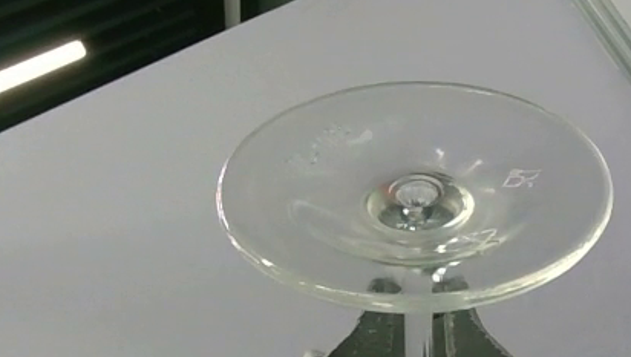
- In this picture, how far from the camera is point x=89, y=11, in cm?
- The camera is 256.4 cm from point x=89, y=11.
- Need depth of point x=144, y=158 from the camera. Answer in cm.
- 79.0 cm or so.
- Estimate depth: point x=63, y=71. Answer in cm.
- I'd estimate 280.2 cm.
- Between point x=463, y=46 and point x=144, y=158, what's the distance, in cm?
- Roughly 41.9 cm in a straight line.
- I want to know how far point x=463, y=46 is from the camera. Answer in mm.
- The camera is 864 mm from point x=463, y=46.
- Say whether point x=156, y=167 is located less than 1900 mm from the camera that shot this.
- yep
